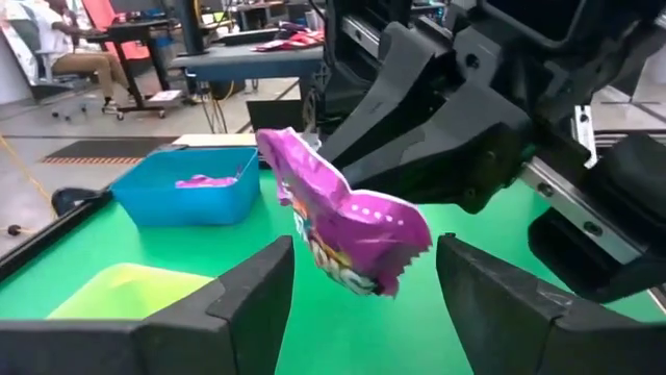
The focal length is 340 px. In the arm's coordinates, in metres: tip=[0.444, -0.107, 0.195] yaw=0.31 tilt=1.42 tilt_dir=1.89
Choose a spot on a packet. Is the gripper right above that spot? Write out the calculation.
Packet: at (343, 229)
Where the gripper would land: (366, 249)
Gap right in the image ≈ -0.007 m
Gap up in the image ≈ -0.011 m, ignoring height (the point only appears above the landing spot because of the viewpoint)
Image right, in the arm's axes = (cos(yaw), sin(yaw)) = (cos(0.31), sin(0.31)) = (0.952, 0.305)
Image up, in the arm's axes = (-sin(yaw), cos(yaw)) = (-0.305, 0.952)
Move = gap right · image right + gap up · image up = -0.007 · (0.952, 0.305) + (-0.011) · (-0.305, 0.952) = (-0.003, -0.013) m
Goal = tip + move = (0.444, -0.107) + (-0.003, -0.013) = (0.441, -0.120) m
Distance to move = √((-0.003)² + (-0.013)²) = 0.013 m
Lined up (within 0.02 m)? 0.013 < 0.02, so yes
